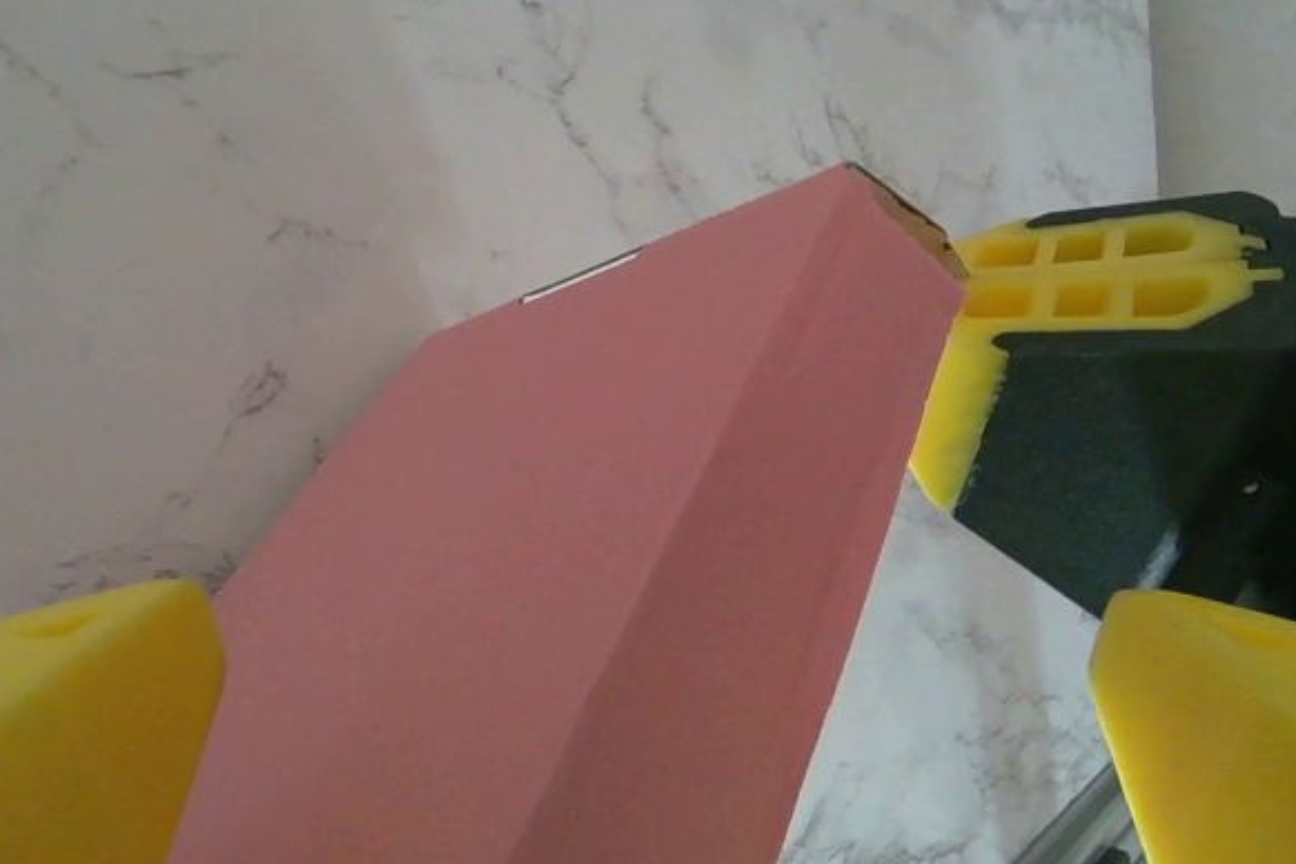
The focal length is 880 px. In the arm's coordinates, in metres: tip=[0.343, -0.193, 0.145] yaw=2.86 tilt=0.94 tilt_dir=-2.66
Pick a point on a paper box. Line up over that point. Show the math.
Paper box: pixel (540, 633)
Where the gripper would land: (656, 633)
Gap right in the picture ≈ -0.008 m
Gap up in the picture ≈ -0.001 m
Picture right, in the arm's axes = (cos(yaw), sin(yaw)) = (cos(2.86), sin(2.86)) = (-0.961, 0.278)
Picture up, in the arm's axes = (-sin(yaw), cos(yaw)) = (-0.278, -0.961)
Move = gap right × picture right + gap up × picture up = -0.008 × (-0.961, 0.278) + (-0.001) × (-0.278, -0.961) = (0.008, -0.001) m
Target = tip + move = (0.343, -0.193) + (0.008, -0.001) = (0.351, -0.194) m
Distance to move = √(0.008² + (-0.001)²) = 0.008 m
Lined up before moving (within 0.02 m)? 0.008 < 0.02, so yes
